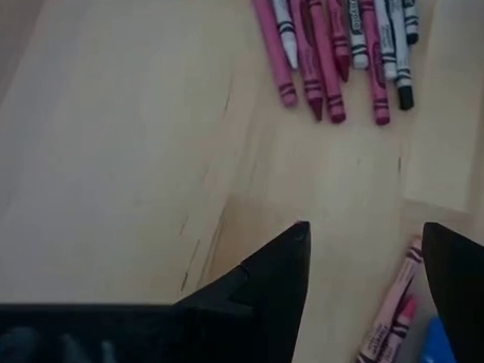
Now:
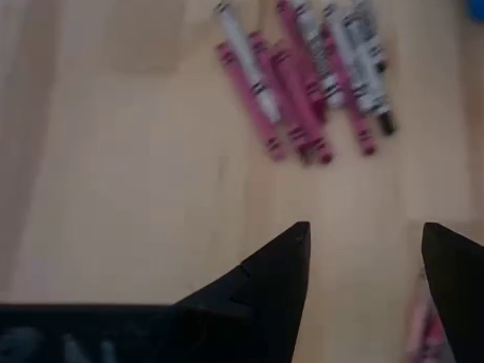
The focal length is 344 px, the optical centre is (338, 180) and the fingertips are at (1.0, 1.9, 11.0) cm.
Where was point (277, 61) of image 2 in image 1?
[309, 4]
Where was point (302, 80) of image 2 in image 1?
[331, 31]
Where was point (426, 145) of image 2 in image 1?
[438, 129]
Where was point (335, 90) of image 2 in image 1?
[362, 50]
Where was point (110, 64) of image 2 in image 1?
out of view
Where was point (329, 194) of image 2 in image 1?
[333, 159]
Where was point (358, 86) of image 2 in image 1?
[386, 51]
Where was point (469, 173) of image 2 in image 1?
[473, 167]
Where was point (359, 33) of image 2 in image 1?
out of view
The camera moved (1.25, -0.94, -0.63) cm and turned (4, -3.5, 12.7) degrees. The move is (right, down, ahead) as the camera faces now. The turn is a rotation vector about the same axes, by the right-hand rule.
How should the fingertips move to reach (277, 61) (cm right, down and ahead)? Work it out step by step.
Match in image 1: (309, 4)
Lens distortion: small
Corrected for the turn = (309, 4) rotated by (-4, 3.5, -12.7) degrees = (297, 42)
Shift in x = 297 - 277 = 20 px
Pixels from centre = 297 - 338 = -41 px
Depth = (focal length * move right - pixels from centre * move ahead) / shift = (344 * 1.25 - (-41) * (-0.63)) / 20 = (430 - 25.83) / 20 = 404.17 / 20 = 20.2 cm
Right of the camera = (x - centre x) * depth / focal length = (277 - 338) * 20.2 / 344 = -3.6 cm
Down from the camera = (y - centre y) * depth / focal length = (61 - 180) * 20.2 / 344 = -7.0 cm
Offset = (right, down, depth) - fingertips = (-3.6, -7.0, 20.2) - (1.0, 1.9, 11.0) = (-4.6, -8.9, 9.2) cm
If I closed now, would that point be between the fingertips? no
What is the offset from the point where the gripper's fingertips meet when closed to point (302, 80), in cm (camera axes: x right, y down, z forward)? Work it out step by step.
Match in image 1: (331, 31)
Lens distortion: small
Corrected for the turn = (331, 31) rotated by (-4, 3.5, -12.7) degrees = (323, 62)
Shift in x = 323 - 302 = 21 px
Pixels from centre = 323 - 338 = -15 px
Depth = (focal length * move right - pixels from centre * move ahead) / shift = (344 * 1.25 - (-15) * (-0.63)) / 21 = (430 - 9.45) / 21 = 420.55 / 21 = 20.0 cm
Right of the camera = (x - centre x) * depth / focal length = (302 - 338) * 20.0 / 344 = -2.1 cm
Down from the camera = (y - centre y) * depth / focal length = (80 - 180) * 20.0 / 344 = -5.8 cm
Offset = (right, down, depth) - fingertips = (-2.1, -5.8, 20.0) - (1.0, 1.9, 11.0) = (-3.1, -7.7, 9.0) cm
If I closed now, would that point be between the fingertips? no
